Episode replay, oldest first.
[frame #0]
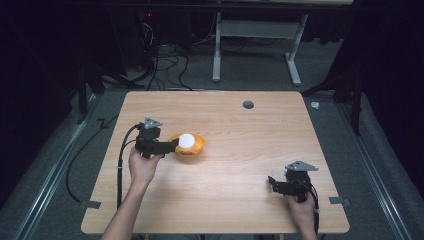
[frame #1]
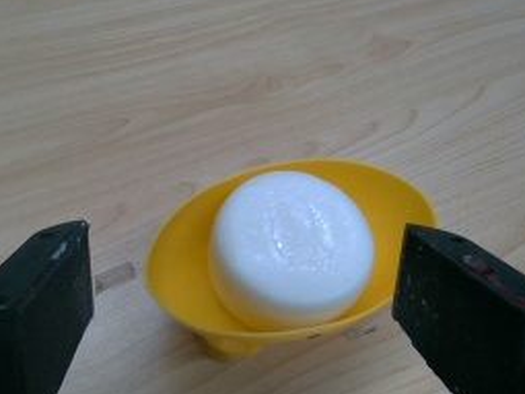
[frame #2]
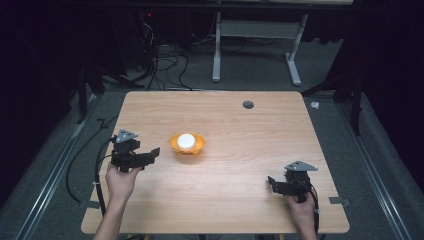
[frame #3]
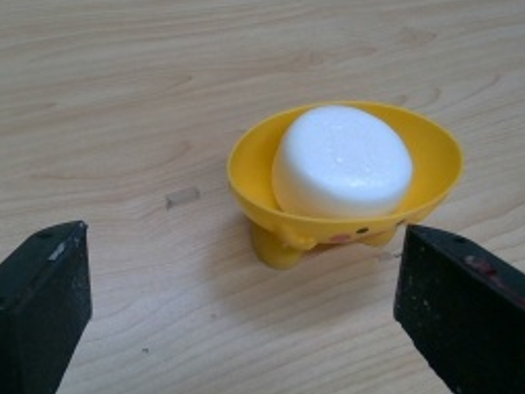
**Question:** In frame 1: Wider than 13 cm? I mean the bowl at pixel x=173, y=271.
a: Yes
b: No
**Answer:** b

